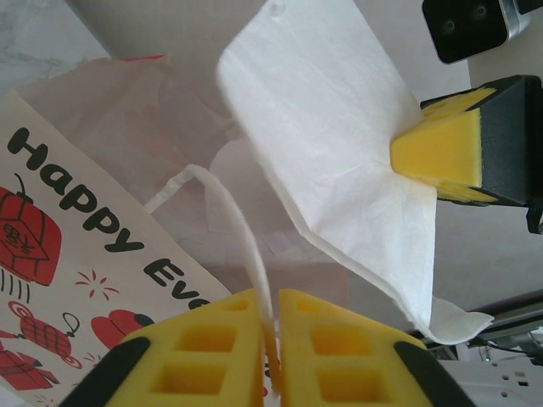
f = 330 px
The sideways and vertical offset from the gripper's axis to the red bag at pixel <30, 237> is 12.0 cm left and 2.2 cm down.
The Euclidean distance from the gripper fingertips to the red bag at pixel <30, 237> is 13.7 cm.
